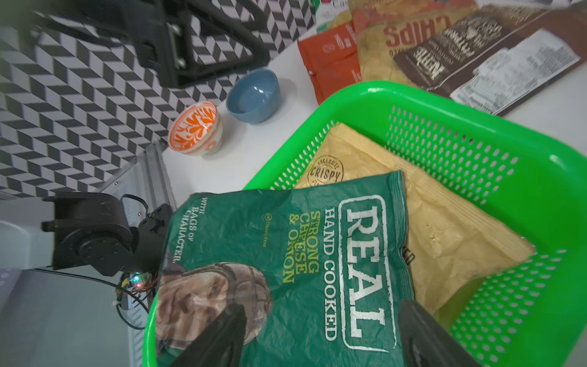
To be in line with the tan bag @ (463, 246), the fingertips should slide twelve centimetres right.
In the gripper's forward direction, the gap from the tips to the CHIPS bag @ (296, 254) measures ten centimetres.
Horizontally, the CHIPS bag @ (296, 254) is offset from the gripper to the left.
Counting only the direction the gripper points, the tan bag @ (463, 246) is ahead of the jaw tips by seven centimetres.
